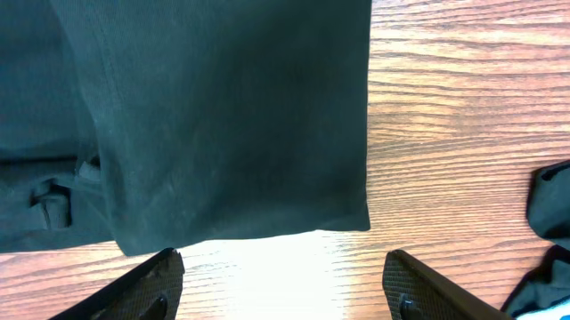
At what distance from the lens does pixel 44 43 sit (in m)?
0.175

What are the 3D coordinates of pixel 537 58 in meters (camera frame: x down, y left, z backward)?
(-0.062, -0.156, -0.176)

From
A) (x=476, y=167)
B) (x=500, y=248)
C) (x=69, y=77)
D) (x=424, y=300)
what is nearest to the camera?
(x=424, y=300)

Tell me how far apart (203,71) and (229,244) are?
140mm

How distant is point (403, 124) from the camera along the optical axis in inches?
7.66

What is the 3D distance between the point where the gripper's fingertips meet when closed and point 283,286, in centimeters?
18.5

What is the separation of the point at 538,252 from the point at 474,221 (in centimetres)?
7.0

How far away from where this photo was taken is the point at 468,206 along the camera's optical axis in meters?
0.222

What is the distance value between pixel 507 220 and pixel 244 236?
0.683ft

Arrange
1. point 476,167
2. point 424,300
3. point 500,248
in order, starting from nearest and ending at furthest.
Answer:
1. point 424,300
2. point 476,167
3. point 500,248

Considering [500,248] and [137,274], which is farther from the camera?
[500,248]

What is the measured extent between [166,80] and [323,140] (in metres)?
0.107

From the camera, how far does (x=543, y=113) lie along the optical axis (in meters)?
0.190

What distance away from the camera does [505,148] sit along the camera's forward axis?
0.659 feet

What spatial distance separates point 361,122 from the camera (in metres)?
0.192

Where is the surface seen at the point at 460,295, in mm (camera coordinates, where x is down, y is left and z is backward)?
(30, -39, -62)

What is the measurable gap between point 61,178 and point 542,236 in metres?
0.363

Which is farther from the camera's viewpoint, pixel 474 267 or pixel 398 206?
pixel 474 267

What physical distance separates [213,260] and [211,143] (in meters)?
0.113

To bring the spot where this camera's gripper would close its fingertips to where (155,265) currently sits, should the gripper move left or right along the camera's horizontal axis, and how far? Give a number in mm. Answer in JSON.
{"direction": "left", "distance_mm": 34}

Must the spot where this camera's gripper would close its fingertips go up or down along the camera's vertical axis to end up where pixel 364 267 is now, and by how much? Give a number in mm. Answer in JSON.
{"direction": "down", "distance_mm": 59}

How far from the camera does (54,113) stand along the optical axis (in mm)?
191

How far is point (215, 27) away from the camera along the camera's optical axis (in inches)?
6.51

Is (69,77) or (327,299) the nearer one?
(69,77)

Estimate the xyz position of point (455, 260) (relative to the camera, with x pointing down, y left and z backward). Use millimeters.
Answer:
(87, -148, -245)

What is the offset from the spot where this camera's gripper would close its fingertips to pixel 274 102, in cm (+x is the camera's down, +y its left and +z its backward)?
(-7.1, 0.5, -9.0)

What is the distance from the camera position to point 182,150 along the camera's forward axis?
7.71 inches
